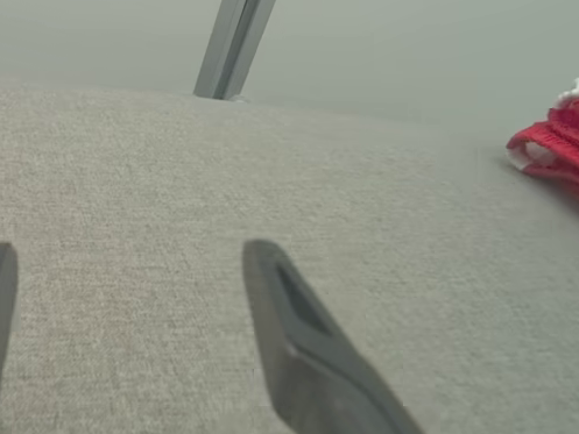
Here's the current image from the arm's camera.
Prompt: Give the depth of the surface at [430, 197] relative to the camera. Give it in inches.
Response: 12.2 in.

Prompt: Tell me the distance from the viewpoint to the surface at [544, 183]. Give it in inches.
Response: About 15.5 in.

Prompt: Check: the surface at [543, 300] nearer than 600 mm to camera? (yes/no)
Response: Yes.

